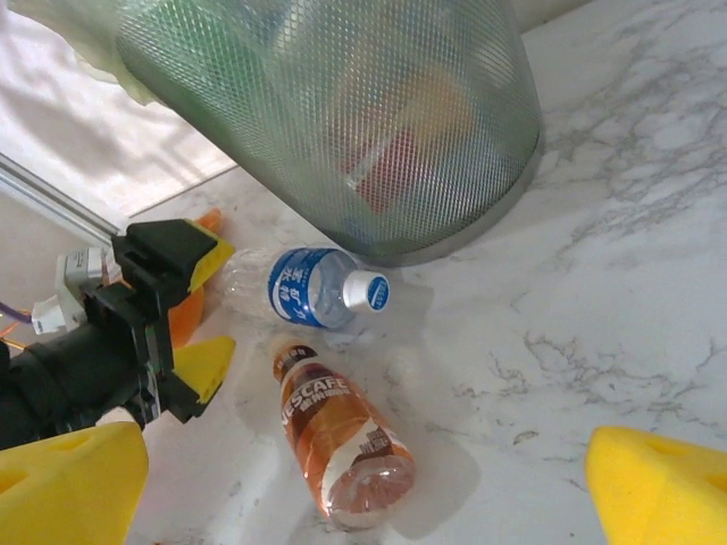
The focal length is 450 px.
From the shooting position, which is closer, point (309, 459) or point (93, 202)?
point (309, 459)

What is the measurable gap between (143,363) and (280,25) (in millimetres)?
212

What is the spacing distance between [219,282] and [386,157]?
0.31 meters

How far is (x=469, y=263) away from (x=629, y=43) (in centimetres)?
22.7

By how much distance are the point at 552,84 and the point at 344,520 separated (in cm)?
37.2

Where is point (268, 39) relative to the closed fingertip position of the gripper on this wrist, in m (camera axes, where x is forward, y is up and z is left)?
(0.112, 0.146, 0.044)

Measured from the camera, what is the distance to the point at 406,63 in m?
0.23

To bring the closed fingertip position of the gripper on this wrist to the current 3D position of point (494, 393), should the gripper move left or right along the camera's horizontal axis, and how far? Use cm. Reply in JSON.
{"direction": "right", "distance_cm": 7.9}

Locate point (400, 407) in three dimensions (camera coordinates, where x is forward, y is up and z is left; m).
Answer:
(0.302, -0.089, -0.025)

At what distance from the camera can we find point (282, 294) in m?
0.34

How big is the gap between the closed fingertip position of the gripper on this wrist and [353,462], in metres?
0.15

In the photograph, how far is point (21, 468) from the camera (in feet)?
0.23

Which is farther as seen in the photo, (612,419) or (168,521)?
(168,521)

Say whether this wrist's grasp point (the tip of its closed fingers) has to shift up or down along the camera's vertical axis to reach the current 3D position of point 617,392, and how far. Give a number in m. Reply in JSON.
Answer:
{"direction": "down", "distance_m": 0.026}

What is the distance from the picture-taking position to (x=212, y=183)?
671mm

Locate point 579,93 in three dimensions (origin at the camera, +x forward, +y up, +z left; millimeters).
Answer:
(360, 148, -176)

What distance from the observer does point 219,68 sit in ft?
0.72

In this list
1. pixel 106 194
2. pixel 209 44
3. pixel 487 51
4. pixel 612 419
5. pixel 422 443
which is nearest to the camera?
pixel 209 44

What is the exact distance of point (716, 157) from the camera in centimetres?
27.1

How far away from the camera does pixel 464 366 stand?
0.29m

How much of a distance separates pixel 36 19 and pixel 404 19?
18.2cm

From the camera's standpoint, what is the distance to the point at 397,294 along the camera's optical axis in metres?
0.36

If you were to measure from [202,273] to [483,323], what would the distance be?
189 mm

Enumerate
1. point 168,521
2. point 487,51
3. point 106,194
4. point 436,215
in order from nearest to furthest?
point 487,51 < point 436,215 < point 168,521 < point 106,194

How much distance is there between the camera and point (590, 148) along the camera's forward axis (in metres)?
0.33

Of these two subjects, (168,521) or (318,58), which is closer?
(318,58)

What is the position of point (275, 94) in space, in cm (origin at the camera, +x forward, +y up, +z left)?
(23.2, 9.4, 4.6)
